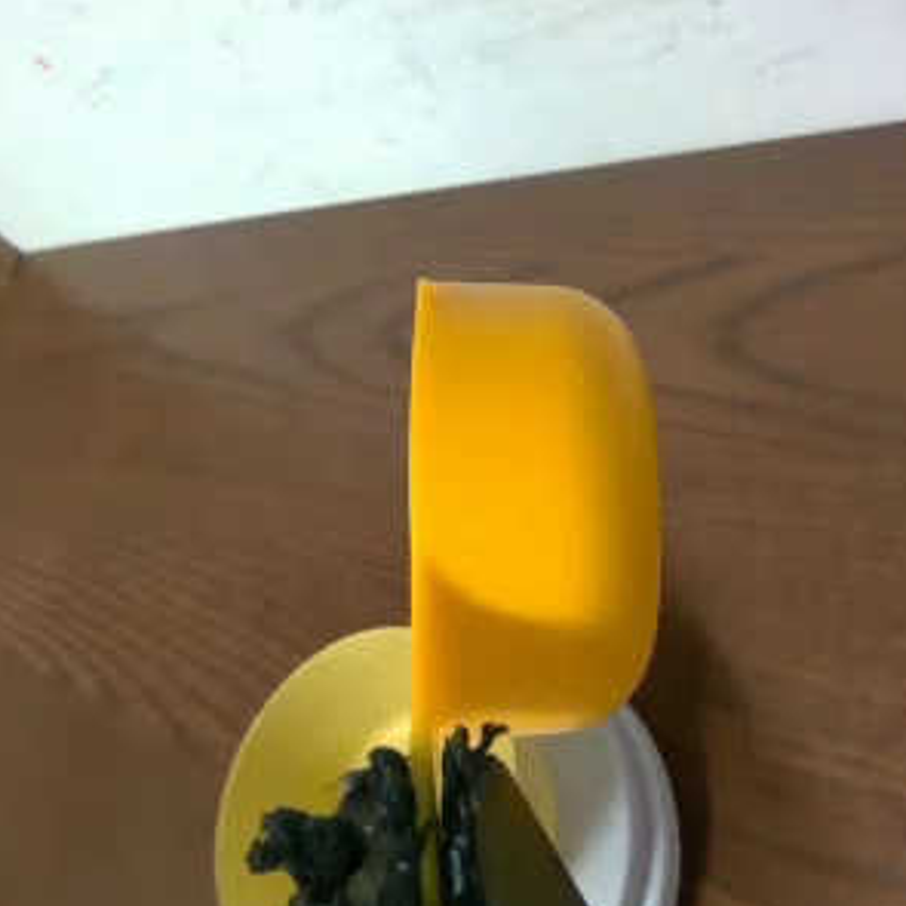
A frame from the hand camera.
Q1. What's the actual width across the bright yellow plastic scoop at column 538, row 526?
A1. My estimate is 2.7 cm.

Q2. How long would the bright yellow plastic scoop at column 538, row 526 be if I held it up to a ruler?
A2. Best guess, 5.0 cm.

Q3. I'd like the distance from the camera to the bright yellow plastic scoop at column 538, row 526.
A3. About 10.0 cm from the camera.

